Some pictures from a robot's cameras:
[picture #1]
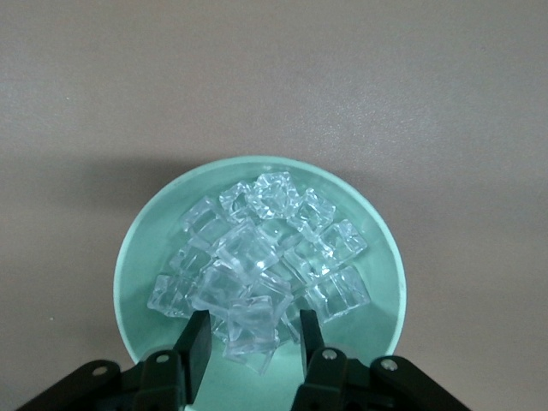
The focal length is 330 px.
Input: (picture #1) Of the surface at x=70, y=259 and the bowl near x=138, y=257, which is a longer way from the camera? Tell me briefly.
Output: The surface at x=70, y=259 is the farther one.
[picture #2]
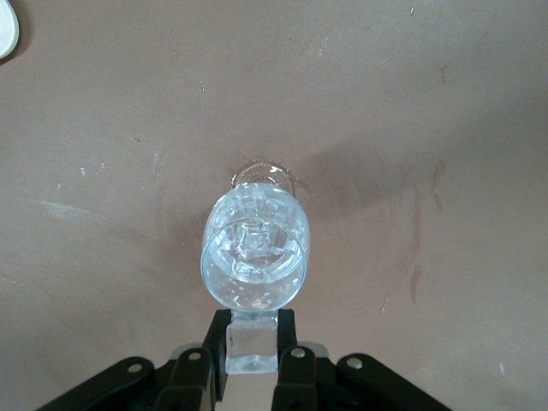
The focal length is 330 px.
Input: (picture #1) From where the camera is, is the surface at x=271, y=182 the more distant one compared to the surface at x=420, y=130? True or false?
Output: false
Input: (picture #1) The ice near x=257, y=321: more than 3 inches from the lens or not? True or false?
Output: true
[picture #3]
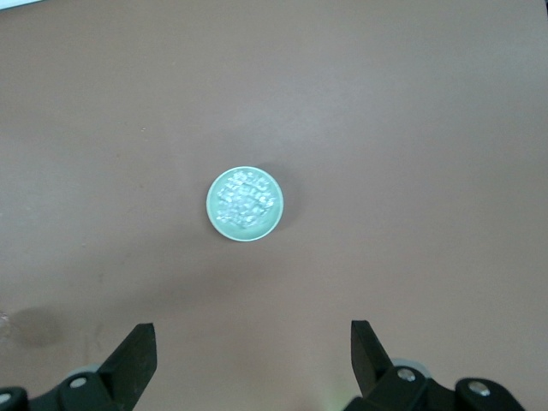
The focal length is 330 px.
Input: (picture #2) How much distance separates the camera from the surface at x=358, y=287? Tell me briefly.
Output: Maybe 16.4 inches.
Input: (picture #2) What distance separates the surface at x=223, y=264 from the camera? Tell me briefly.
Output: Around 7.0 inches.
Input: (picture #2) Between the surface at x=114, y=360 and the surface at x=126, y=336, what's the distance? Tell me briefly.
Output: That's roughly 1.8 inches.
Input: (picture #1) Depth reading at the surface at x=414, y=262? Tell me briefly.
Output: The surface at x=414, y=262 sits about 7.8 inches away.
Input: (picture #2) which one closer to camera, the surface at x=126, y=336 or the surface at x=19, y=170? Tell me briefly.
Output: The surface at x=19, y=170, it seems.
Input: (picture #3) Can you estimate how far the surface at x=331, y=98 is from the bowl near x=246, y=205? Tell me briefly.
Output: About 10.1 inches.
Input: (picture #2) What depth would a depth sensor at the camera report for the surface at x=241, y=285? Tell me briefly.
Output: 7.0 inches, roughly.
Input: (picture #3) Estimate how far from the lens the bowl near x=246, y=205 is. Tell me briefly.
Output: I'd say 24.1 inches.
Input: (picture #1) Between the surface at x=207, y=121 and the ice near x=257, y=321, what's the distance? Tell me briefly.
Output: The distance is about 4.5 inches.
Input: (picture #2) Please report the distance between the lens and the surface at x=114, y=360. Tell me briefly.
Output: It's roughly 17.8 inches from the lens.
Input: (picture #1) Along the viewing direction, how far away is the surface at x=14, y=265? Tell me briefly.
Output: It's roughly 8.1 inches from the lens.
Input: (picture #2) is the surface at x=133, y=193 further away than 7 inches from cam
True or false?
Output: true
